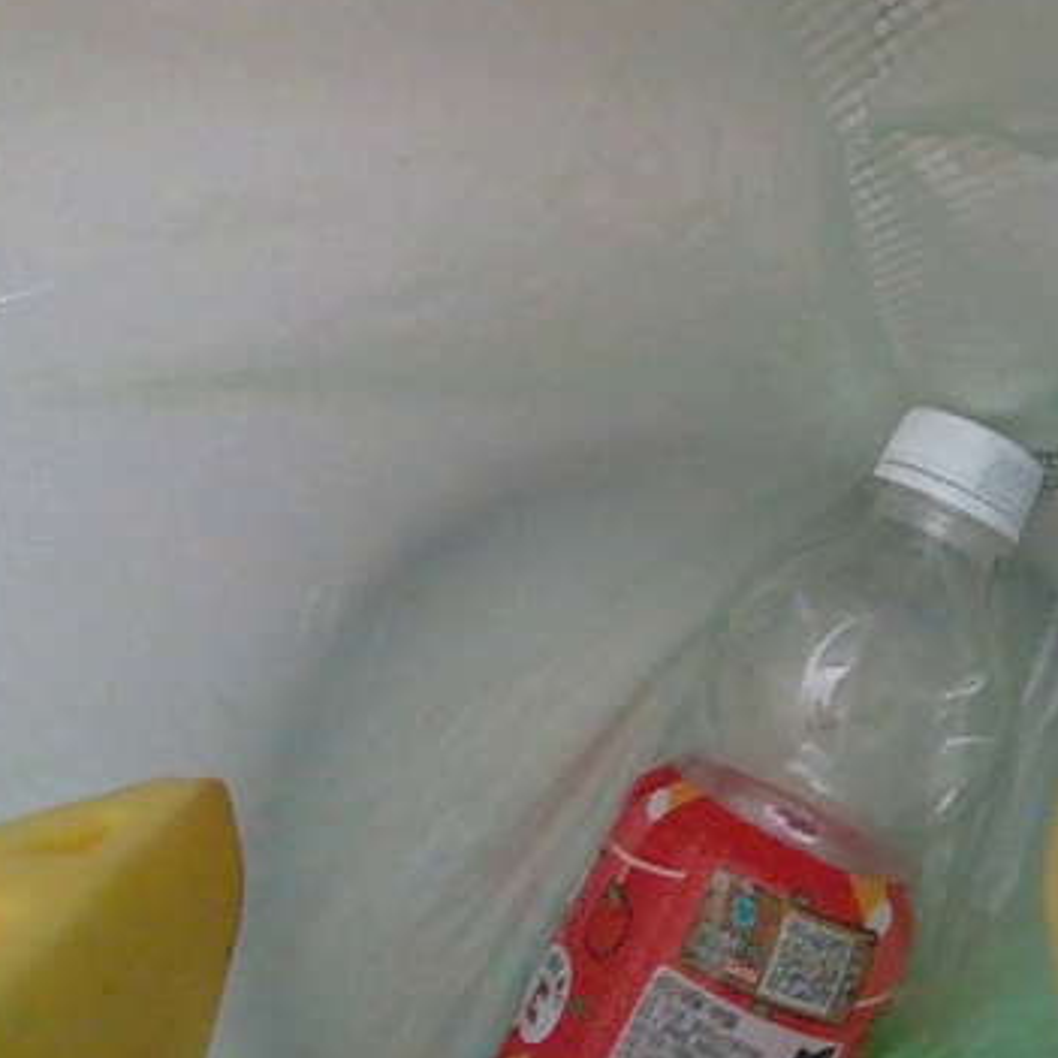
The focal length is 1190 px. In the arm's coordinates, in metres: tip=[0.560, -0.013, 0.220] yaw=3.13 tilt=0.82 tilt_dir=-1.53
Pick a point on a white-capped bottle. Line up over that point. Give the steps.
White-capped bottle: pixel (878, 685)
Going straight down, the gripper lands at: (676, 846)
Error right in the image: about 0.039 m
Error up in the image: about 0.029 m
Image right, in the arm's axes = (cos(yaw), sin(yaw)) = (cos(3.13), sin(3.13)) = (-1.000, 0.012)
Image up, in the arm's axes = (-sin(yaw), cos(yaw)) = (-0.012, -1.000)
Move = error right * image right + error up * image up = 0.039 * (-1.000, 0.012) + 0.029 * (-0.012, -1.000) = (-0.039, -0.029) m
New position = tip + move = (0.560, -0.013) + (-0.039, -0.029) = (0.521, -0.042) m
Length of the move = sqrt((-0.039)^2 + (-0.029)^2) = 0.049 m
Lined up already (within 0.02 m)? 0.049 >= 0.02, so no
